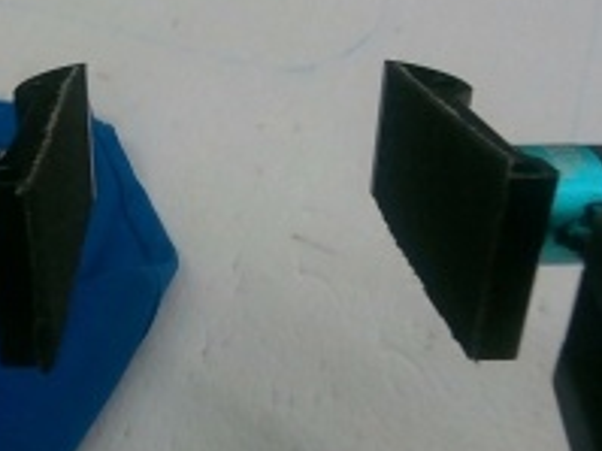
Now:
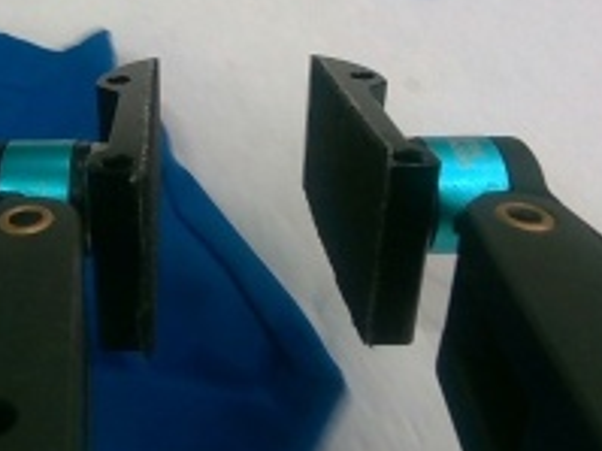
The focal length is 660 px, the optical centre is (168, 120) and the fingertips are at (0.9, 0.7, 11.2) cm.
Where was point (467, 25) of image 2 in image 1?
[333, 90]
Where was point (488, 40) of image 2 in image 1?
[346, 98]
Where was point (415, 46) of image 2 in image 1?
[299, 105]
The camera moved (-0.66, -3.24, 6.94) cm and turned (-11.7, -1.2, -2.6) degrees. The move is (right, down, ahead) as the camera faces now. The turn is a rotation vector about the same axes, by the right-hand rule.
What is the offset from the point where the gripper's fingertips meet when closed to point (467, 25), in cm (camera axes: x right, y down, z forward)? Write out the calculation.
Same point in image 1: (333, 90)
Lens distortion: small
Corrected for the turn = (333, 90) rotated by (11.7, 1.2, 2.6) degrees = (357, -41)
Disparity in x = 357 - 467 = -110 px
Pixels from centre = 357 - 168 = 189 px
Depth = (focal length * move right - pixels from centre * move ahead) / disparity = (660 * (-0.66) - 189 * 6.94) / (-110) = (-435.6 - 1311.66) / (-110) = -1747.26 / (-110) = 15.9 cm
Right of the camera = (x - centre x) * depth / focal length = (467 - 168) * 15.9 / 660 = 7.2 cm
Down from the camera = (y - centre y) * depth / focal length = (25 - 120) * 15.9 / 660 = -2.3 cm
Offset = (right, down, depth) - fingertips = (7.2, -2.3, 15.9) - (0.9, 0.7, 11.2) = (6.3, -3.0, 4.7) cm
Would closing now pinch that exact spot? no
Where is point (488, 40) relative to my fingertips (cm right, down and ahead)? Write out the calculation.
Same point in image 1: (346, 98)
Lens distortion: small
Corrected for the turn = (346, 98) rotated by (11.7, 1.2, 2.6) degrees = (370, -31)
Disparity in x = 370 - 488 = -118 px
Pixels from centre = 370 - 168 = 202 px
Depth = (focal length * move right - pixels from centre * move ahead) / disparity = (660 * (-0.66) - 202 * 6.94) / (-118) = (-435.6 - 1401.88) / (-118) = -1837.48 / (-118) = 15.6 cm
Right of the camera = (x - centre x) * depth / focal length = (488 - 168) * 15.6 / 660 = 7.6 cm
Down from the camera = (y - centre y) * depth / focal length = (40 - 120) * 15.6 / 660 = -1.9 cm
Offset = (right, down, depth) - fingertips = (7.6, -1.9, 15.6) - (0.9, 0.7, 11.2) = (6.7, -2.6, 4.4) cm
Would closing now pinch that exact spot? no
